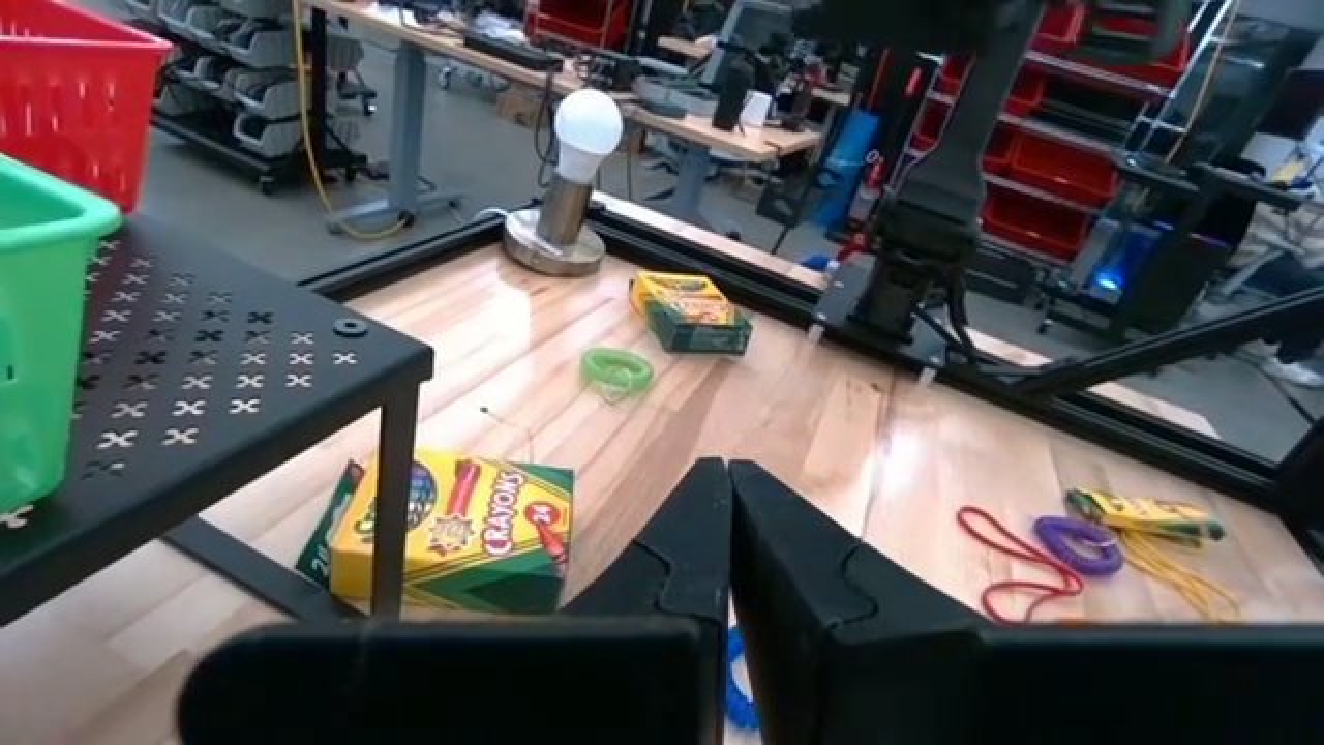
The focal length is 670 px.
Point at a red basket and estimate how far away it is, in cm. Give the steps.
Position in the image: (1056, 166)
Endpoints: (1013, 153), (1115, 187)
Apparent span = √((1115 - 1013)² + (187 - 153)²) = 108 px
Physical span ≈ 56.2 cm
Distance = focal length × physical span / apparent span = 670 × 56.2 / 108 = 348.6 cm
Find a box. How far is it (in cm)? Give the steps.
Position in the image: (696, 321)
Endpoints: (636, 310), (744, 315)
Apparent span = √((744 - 636)² + (315 - 310)²) = 108 px
Physical span ≈ 9.1 cm
Distance = focal length × physical span / apparent span = 670 × 9.1 / 108 = 56.5 cm
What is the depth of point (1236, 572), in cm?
46.4
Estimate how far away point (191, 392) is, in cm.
16.1
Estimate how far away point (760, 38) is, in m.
2.59
